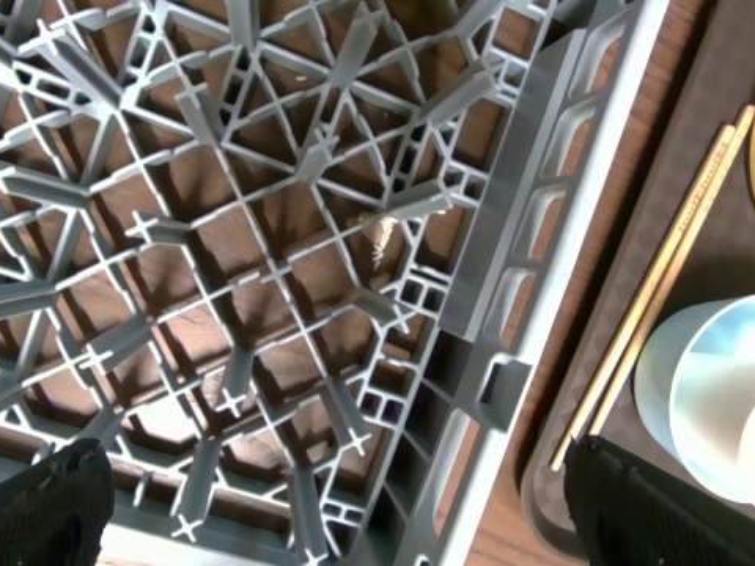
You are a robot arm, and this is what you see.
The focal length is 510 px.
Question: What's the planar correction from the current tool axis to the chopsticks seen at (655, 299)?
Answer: right: 202 millimeters / down: 77 millimeters

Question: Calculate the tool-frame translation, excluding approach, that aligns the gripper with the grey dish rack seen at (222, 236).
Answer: left: 63 millimeters / down: 30 millimeters

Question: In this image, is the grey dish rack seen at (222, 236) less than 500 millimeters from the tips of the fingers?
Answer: yes

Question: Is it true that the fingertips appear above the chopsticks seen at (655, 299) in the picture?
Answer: no

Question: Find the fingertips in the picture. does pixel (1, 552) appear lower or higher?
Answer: lower

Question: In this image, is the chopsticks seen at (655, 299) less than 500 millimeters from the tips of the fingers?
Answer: yes

